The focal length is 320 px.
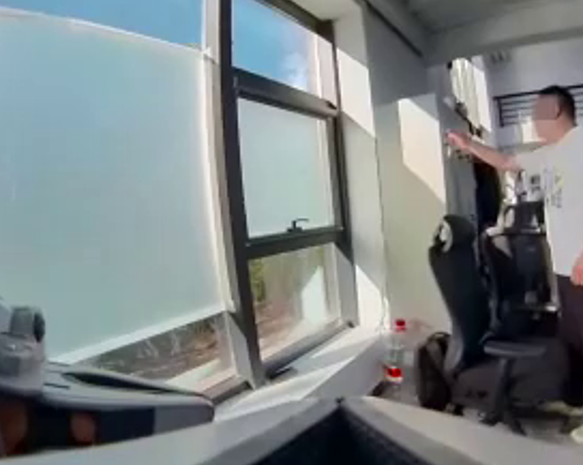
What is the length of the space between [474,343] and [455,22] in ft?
8.54

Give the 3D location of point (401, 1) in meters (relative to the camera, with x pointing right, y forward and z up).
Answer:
(0.772, 2.025, 1.762)

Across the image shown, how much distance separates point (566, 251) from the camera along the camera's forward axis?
105.8 centimetres

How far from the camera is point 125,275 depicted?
1.17 meters

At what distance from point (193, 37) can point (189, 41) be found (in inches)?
1.47

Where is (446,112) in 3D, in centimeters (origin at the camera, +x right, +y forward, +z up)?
(88.6, 166.6, 71.0)

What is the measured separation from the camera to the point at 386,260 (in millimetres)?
1885

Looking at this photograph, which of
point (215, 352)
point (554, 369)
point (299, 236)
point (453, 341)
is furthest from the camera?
point (299, 236)

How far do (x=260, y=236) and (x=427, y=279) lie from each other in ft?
3.15

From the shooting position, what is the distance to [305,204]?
1867 millimetres

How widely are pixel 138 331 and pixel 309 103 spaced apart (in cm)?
144.8

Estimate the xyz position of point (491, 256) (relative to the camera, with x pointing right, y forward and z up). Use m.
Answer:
(1.044, 1.481, -0.126)

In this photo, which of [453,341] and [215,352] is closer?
[453,341]

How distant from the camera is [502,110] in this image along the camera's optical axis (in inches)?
205.57

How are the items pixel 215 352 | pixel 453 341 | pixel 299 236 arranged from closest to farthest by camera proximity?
1. pixel 453 341
2. pixel 215 352
3. pixel 299 236

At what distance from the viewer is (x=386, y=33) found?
6.687 feet

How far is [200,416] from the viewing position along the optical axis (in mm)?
179

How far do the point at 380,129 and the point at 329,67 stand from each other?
560 millimetres

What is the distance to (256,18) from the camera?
5.241ft

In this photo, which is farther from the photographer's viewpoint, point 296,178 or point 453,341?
point 296,178

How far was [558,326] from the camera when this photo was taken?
1.24m

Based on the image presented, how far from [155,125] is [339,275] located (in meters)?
1.41

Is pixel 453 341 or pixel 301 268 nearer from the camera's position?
pixel 453 341
